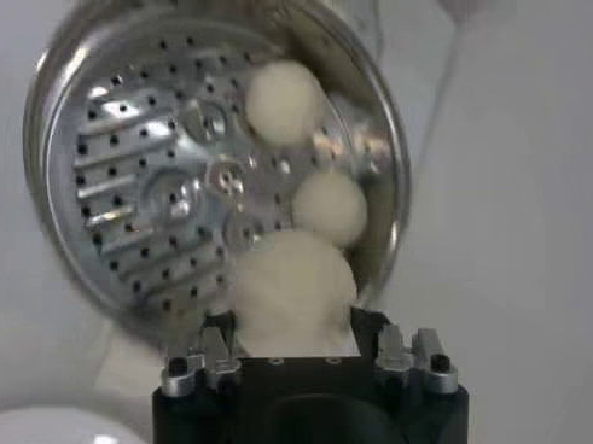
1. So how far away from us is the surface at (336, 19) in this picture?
339 mm.
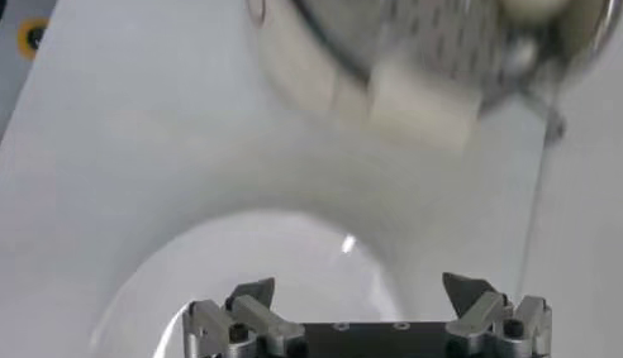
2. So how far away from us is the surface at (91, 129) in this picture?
395 mm.
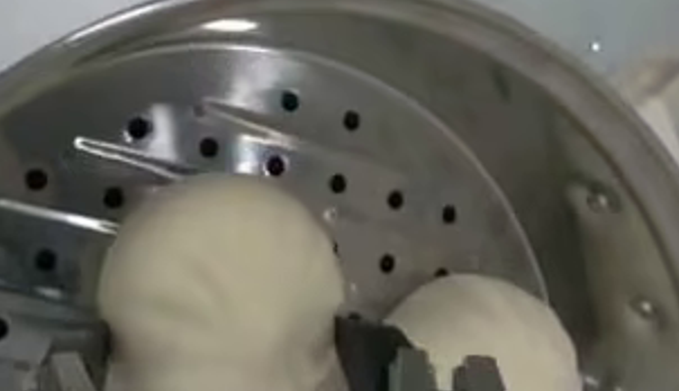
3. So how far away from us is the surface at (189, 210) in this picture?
232 mm.
